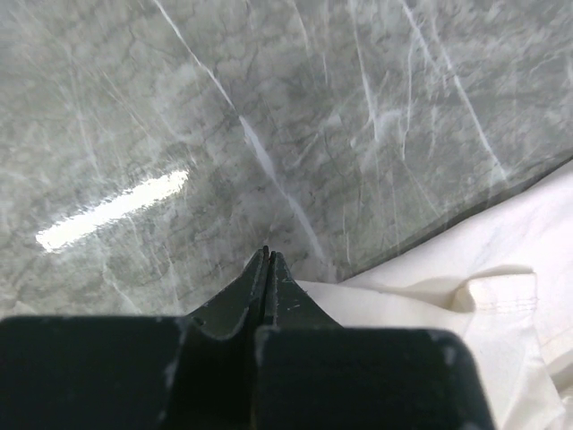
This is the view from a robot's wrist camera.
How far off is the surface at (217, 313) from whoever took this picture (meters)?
About 0.082 m

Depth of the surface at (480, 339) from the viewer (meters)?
About 0.193 m

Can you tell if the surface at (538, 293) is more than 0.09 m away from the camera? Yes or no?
Yes

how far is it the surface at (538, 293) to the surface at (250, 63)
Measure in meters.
About 0.206 m

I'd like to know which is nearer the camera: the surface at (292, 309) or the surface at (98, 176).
The surface at (292, 309)

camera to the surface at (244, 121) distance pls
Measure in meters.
About 0.163 m

